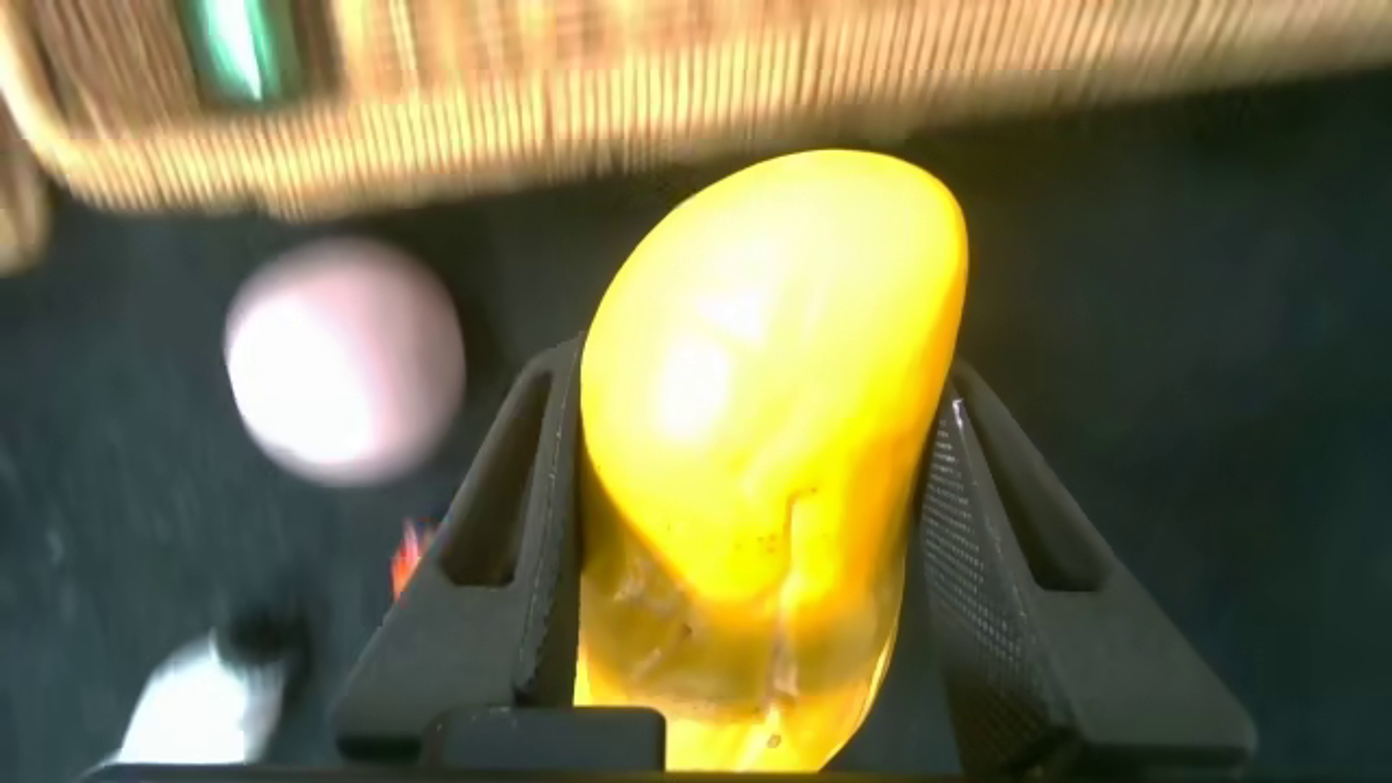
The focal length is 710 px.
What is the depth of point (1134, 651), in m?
0.071
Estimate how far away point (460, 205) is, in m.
0.226
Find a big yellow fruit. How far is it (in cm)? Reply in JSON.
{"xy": [766, 359], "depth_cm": 8.8}
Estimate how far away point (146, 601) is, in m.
0.278
